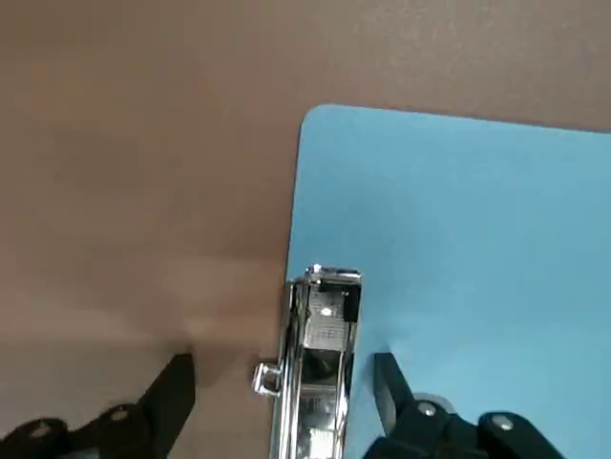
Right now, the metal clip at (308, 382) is 1.7 cm from the gripper tips.
